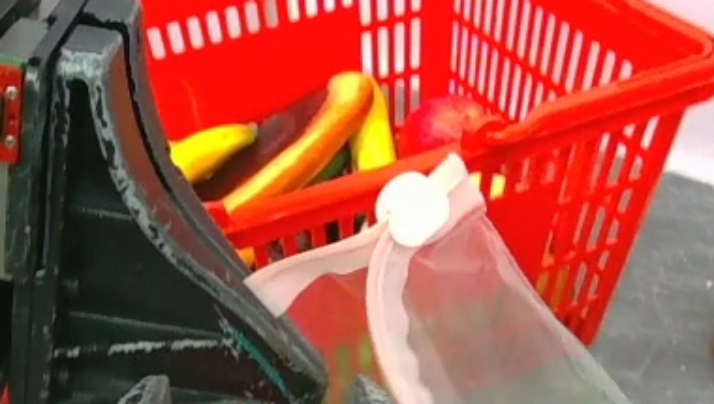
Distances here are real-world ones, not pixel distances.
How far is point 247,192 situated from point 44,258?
0.44 metres

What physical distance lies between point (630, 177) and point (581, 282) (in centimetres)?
8.5

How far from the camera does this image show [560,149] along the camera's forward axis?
0.46 m

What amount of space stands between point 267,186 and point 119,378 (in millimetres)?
413

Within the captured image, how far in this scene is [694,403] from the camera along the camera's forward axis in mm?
565

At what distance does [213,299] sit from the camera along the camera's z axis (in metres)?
0.20

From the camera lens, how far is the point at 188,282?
0.20 metres

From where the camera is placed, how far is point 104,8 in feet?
0.61

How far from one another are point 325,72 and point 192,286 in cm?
51.3

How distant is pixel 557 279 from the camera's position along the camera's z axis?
528 millimetres

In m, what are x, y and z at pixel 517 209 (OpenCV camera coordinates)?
(0.088, 0.006, 0.469)

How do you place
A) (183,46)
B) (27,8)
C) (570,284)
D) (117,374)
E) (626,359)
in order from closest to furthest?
(27,8) → (117,374) → (570,284) → (626,359) → (183,46)

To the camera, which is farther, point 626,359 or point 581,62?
point 626,359

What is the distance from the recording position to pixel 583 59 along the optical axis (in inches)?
21.87

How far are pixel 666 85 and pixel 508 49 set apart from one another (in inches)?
8.23

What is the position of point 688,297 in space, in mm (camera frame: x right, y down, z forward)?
(252, 75, 649)

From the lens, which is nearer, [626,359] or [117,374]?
[117,374]

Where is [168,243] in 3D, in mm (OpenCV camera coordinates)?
(-44, 10, 186)

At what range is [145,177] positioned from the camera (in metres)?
0.18

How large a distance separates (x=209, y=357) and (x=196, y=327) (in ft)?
0.03

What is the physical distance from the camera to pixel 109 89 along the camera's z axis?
165 millimetres

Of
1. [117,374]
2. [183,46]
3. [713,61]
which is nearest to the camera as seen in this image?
[117,374]

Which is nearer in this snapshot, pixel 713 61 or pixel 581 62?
pixel 713 61
